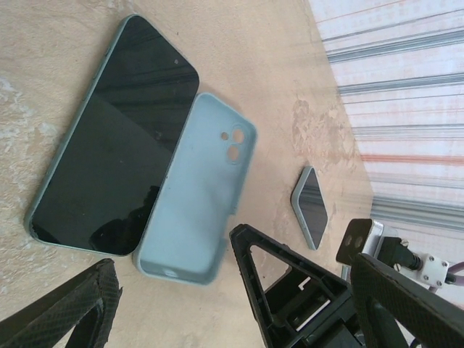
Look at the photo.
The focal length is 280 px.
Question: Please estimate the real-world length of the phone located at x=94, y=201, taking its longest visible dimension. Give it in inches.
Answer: 5.7

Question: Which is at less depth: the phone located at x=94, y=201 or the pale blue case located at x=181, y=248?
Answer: phone

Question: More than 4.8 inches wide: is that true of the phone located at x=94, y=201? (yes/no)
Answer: no

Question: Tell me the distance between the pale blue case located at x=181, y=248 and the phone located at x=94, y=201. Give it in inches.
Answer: 3.6

